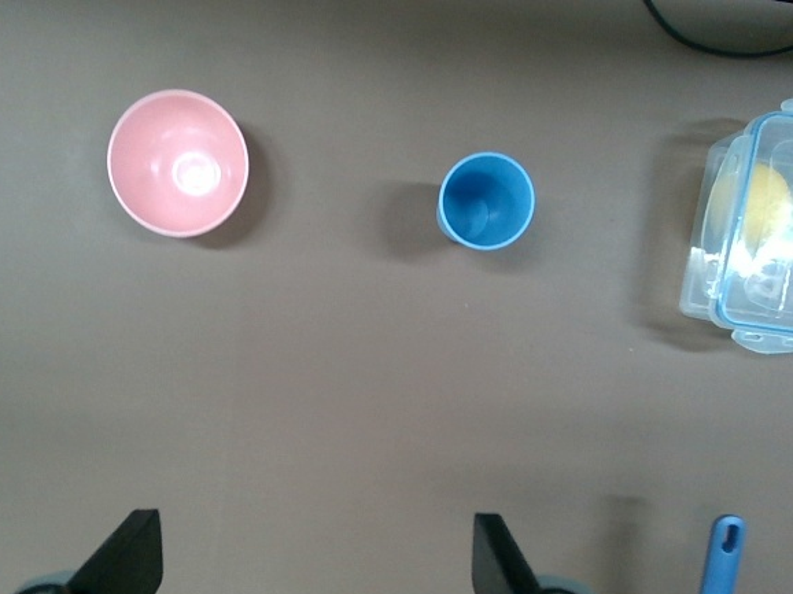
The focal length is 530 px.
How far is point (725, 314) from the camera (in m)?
0.499
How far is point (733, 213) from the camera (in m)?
0.491
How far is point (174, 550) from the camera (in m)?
0.601
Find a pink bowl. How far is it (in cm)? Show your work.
Pixel: (179, 165)
Edges: (126, 111), (230, 214)
Size in pixels = √((230 − 126)² + (214 − 111)²) = 146 px
Physical size ≈ 13.6 cm
Depth = focal length × physical size ÷ size in pixels = 530 × 13.6 ÷ 146 = 49.4 cm
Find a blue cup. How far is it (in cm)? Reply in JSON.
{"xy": [486, 192], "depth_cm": 53.2}
